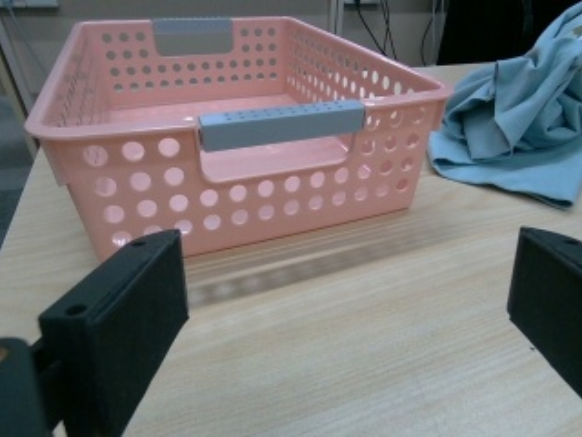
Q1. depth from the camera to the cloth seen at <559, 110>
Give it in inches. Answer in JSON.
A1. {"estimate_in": 12.0}

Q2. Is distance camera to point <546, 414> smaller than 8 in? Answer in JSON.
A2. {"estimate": true}

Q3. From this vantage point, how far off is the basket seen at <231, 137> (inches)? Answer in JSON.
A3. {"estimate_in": 6.9}

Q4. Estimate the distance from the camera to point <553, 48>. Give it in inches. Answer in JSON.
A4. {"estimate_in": 11.1}

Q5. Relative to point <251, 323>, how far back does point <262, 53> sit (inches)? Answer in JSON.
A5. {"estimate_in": 10.0}

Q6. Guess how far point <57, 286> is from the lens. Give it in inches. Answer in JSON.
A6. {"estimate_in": 8.2}

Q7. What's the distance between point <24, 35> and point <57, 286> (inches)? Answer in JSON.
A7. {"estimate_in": 59.0}

